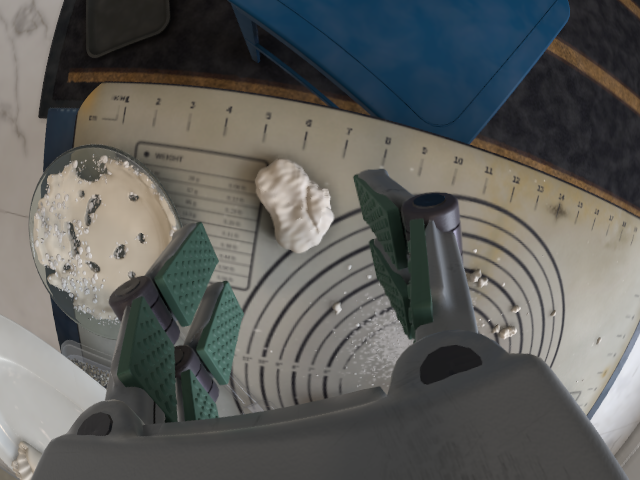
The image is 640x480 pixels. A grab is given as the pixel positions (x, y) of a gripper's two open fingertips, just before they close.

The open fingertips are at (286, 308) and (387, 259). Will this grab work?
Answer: No

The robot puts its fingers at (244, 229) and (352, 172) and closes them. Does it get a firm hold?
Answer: Yes

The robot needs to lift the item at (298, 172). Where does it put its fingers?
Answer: [[254, 220], [343, 182]]

